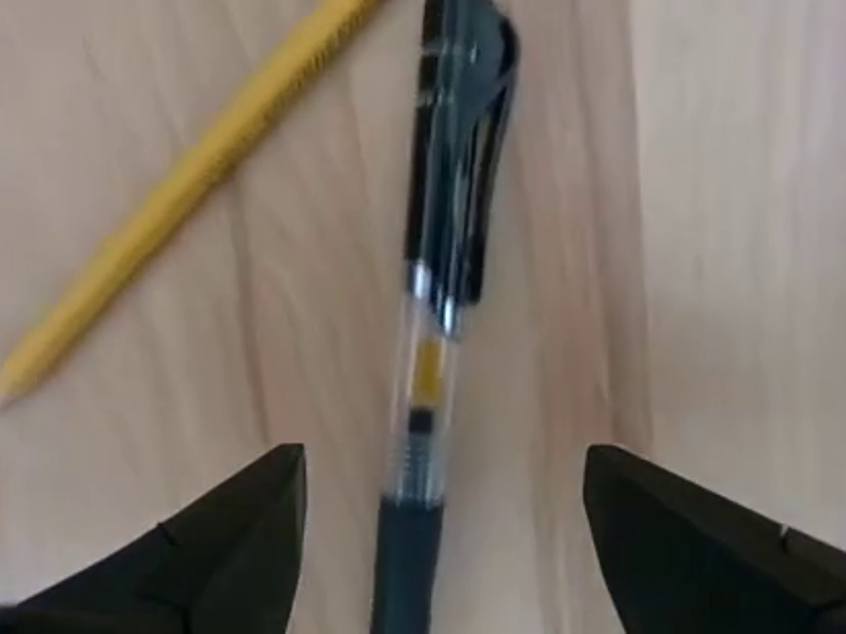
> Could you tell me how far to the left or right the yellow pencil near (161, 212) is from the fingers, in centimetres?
It's 5.0cm to the left.
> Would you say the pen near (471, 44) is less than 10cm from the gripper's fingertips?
Yep
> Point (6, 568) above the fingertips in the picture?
Nope.
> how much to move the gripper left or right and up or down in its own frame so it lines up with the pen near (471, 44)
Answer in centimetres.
You'd move 0.4cm to the right and 6.5cm up.
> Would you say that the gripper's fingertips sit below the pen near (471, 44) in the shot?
Yep.
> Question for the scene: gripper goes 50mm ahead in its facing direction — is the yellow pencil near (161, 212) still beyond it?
Nope
